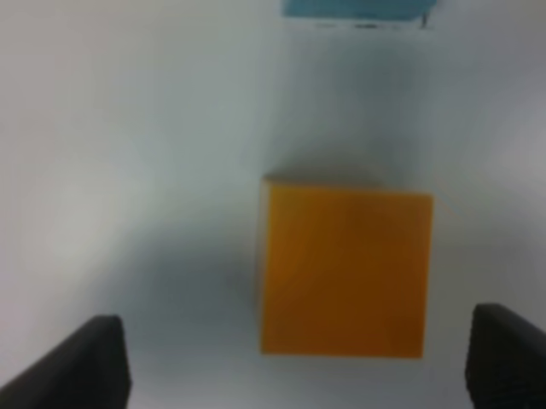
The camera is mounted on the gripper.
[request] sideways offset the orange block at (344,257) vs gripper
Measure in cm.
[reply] 1.2 cm to the right
